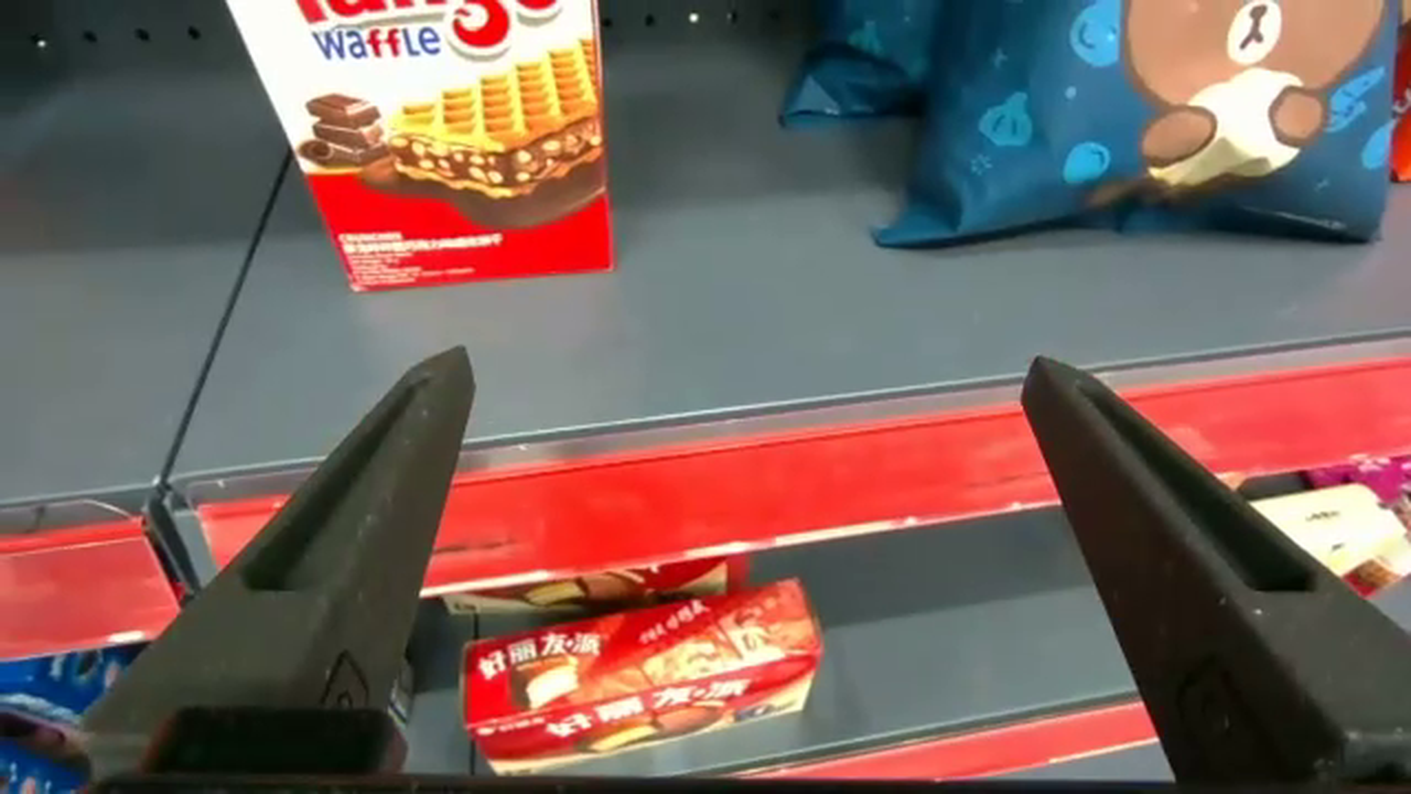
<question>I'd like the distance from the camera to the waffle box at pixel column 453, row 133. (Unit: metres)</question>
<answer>0.234 m.</answer>
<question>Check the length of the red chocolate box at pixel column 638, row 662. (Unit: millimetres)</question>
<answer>237 mm.</answer>
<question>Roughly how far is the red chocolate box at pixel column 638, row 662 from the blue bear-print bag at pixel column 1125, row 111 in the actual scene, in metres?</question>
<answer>0.408 m.</answer>
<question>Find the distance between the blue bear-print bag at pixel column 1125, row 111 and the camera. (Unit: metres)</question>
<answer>0.246 m.</answer>
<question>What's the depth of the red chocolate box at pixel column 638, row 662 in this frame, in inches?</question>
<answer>18.9 in.</answer>
